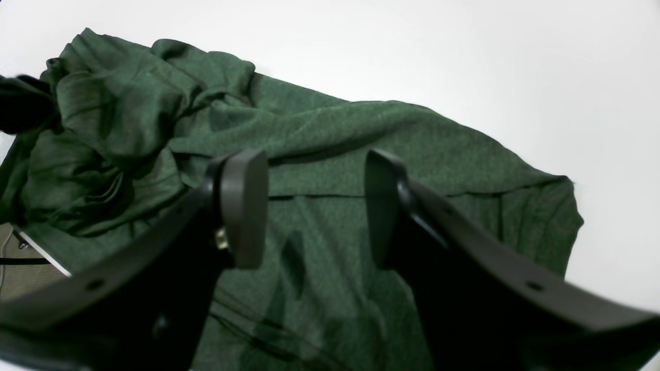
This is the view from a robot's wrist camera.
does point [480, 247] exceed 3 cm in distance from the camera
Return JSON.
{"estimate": true}

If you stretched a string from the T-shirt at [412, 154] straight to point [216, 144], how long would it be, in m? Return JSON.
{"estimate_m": 0.149}

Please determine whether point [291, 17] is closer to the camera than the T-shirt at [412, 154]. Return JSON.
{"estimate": false}

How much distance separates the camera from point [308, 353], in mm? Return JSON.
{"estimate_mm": 183}

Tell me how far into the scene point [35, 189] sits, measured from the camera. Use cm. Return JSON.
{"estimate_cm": 21.9}

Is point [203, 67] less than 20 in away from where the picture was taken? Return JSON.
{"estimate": true}

